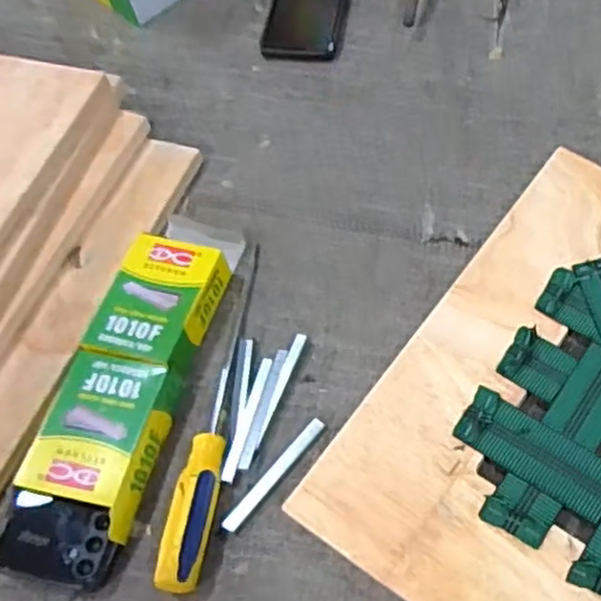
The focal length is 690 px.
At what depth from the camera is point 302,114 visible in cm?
71.8

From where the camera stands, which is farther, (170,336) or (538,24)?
(538,24)

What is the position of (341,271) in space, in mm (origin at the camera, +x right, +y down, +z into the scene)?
(38, -22, 603)

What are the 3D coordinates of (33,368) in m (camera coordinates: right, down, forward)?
(-0.202, 0.059, 0.591)

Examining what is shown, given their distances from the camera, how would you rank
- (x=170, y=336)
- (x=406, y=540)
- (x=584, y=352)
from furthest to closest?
(x=170, y=336) → (x=584, y=352) → (x=406, y=540)

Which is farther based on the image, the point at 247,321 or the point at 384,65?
the point at 384,65

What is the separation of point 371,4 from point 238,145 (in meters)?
0.231

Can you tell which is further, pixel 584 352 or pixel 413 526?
pixel 584 352

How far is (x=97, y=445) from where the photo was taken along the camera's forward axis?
1.725 feet

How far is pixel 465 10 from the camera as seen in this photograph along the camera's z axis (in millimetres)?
761

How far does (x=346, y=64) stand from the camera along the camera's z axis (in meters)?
0.748

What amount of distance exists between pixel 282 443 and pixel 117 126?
0.338 meters

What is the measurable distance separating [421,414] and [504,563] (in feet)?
0.413

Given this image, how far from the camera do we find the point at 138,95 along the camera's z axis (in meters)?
0.771

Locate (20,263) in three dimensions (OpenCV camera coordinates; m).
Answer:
(-0.216, -0.023, 0.618)

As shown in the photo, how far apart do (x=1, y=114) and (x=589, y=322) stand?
20.91 inches

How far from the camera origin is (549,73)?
690 mm

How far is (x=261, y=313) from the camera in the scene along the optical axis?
23.43 inches

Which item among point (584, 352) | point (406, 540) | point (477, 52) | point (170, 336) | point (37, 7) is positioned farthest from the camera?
point (37, 7)

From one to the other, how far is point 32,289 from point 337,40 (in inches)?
15.61

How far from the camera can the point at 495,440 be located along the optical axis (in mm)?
478

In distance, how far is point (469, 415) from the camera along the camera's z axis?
1.612ft

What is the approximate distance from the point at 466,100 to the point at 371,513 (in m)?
0.420
